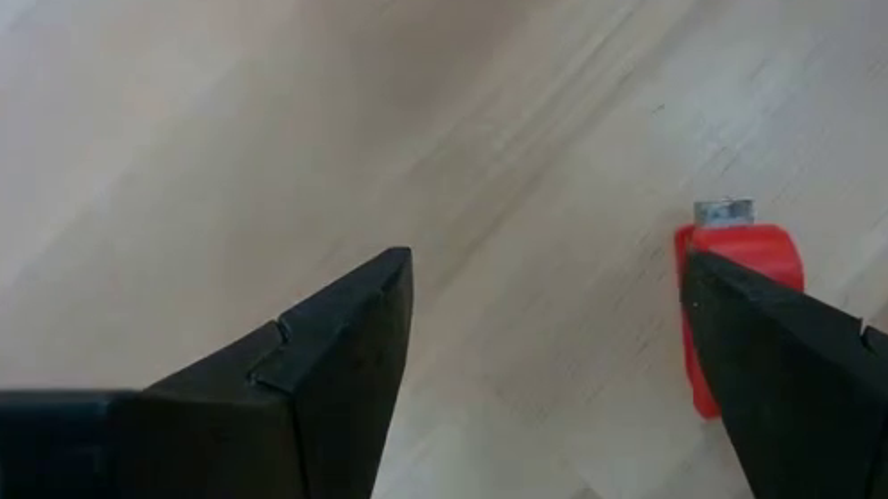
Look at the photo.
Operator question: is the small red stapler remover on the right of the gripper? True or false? True
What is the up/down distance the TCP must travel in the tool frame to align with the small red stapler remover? 0.6 centimeters up
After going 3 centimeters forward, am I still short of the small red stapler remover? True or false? False
